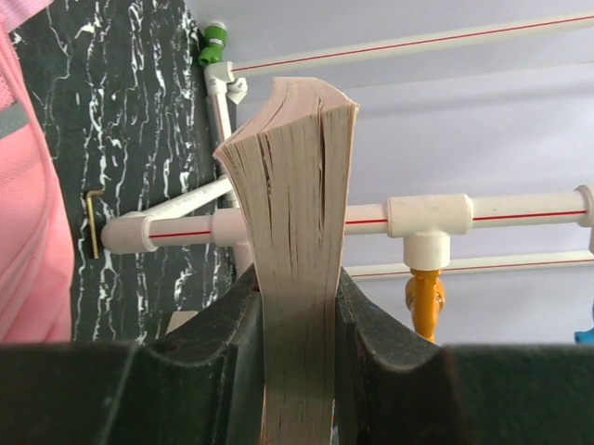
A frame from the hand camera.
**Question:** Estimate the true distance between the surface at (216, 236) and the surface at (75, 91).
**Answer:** 18 cm.

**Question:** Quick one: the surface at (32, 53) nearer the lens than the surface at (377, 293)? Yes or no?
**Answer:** Yes.

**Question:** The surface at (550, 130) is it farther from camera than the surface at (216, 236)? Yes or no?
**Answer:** Yes.

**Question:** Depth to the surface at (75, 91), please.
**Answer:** 36 cm.

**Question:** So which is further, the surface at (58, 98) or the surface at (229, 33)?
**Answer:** The surface at (229, 33).

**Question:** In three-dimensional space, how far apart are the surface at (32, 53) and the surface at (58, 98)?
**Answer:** 4 cm.

